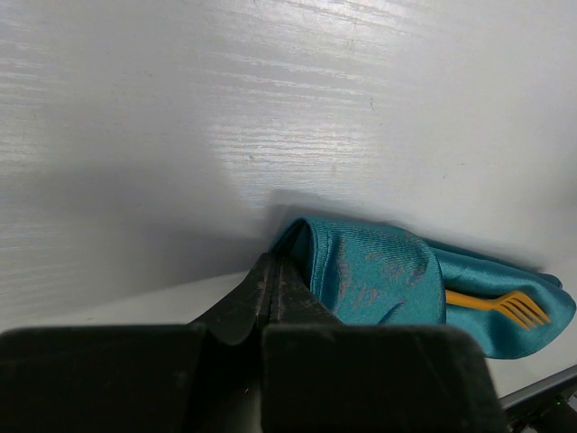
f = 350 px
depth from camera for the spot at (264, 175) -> The camera is 5.0 in from the spot at (264, 175).
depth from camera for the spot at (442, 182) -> The camera is 6.7 in from the spot at (442, 182).
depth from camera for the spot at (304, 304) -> The camera is 3.6 in from the spot at (304, 304).
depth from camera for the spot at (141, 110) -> The camera is 3.9 in from the spot at (141, 110).
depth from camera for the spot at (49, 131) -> The camera is 3.6 in from the spot at (49, 131).
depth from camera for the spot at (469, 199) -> The camera is 7.3 in from the spot at (469, 199).
